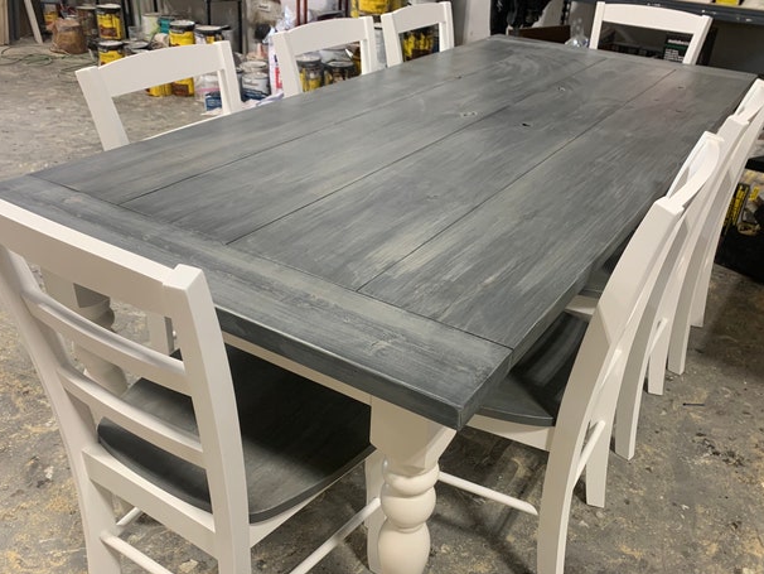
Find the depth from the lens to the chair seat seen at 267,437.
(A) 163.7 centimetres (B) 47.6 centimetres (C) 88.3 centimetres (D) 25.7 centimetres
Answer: (A)
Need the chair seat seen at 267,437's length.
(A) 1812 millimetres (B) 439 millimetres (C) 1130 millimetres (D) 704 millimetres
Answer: (B)
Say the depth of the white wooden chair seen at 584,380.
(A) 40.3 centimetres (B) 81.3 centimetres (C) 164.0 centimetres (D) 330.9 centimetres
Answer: (C)
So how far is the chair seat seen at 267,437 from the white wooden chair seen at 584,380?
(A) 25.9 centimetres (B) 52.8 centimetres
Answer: (B)
